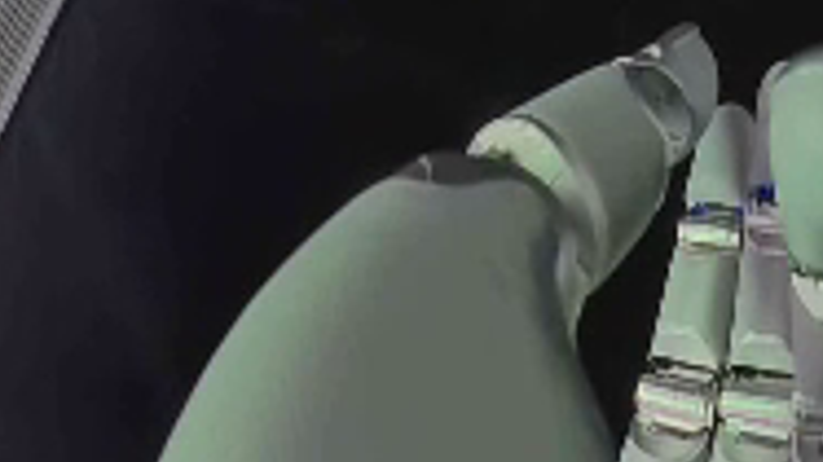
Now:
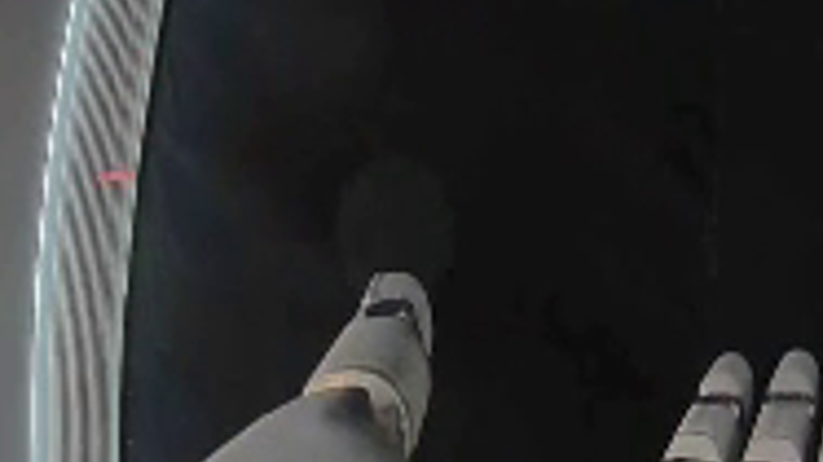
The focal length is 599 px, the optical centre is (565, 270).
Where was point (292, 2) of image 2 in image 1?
[191, 26]
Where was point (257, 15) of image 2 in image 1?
[155, 26]
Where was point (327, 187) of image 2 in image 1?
[171, 217]
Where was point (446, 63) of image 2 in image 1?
[315, 134]
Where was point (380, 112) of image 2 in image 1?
[240, 161]
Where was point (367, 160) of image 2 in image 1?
[215, 204]
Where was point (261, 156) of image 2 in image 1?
[118, 164]
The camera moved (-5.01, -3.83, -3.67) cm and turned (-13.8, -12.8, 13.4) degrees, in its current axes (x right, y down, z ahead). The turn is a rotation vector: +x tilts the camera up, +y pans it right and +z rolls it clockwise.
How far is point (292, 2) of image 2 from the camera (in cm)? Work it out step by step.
Same point in image 1: (191, 26)
Lens distortion: too large to triangulate
Depth by eye ≈ 100.4 cm
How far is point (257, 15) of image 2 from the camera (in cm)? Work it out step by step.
Same point in image 1: (155, 26)
Lens distortion: too large to triangulate
Depth by eye ≈ 105.2 cm
